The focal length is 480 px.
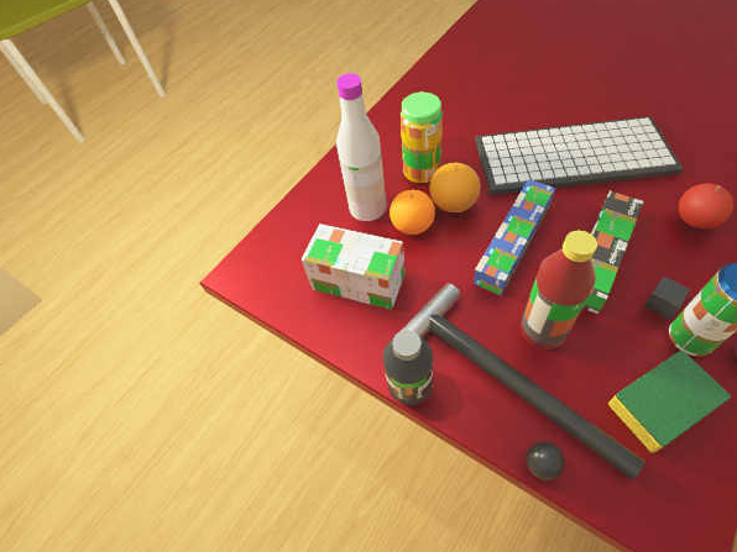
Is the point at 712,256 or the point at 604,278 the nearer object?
the point at 604,278

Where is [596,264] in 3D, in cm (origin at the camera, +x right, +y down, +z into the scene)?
(30.1, -1.5, 62.9)

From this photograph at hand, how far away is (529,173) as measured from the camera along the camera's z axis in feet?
2.499

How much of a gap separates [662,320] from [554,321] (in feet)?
0.591

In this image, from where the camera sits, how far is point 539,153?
785 millimetres

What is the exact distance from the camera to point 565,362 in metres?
0.602

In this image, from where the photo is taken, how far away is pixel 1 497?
121.1 centimetres

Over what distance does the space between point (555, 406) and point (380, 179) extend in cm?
38.6

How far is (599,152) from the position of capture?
0.771 meters

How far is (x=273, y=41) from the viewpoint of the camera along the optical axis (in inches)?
88.43

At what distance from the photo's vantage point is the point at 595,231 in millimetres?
659

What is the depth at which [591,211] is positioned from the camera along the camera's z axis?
2.388ft

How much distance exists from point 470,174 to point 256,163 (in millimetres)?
1253

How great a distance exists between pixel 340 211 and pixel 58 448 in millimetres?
1052

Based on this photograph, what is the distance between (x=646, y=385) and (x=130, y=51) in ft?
8.505

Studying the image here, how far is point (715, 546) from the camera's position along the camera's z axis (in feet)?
1.577

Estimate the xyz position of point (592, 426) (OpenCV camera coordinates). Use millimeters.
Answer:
(250, 168, 534)

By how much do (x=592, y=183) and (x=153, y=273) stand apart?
4.326 feet

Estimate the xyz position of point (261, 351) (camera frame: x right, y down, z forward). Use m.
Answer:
(-0.300, 0.211, 1.360)
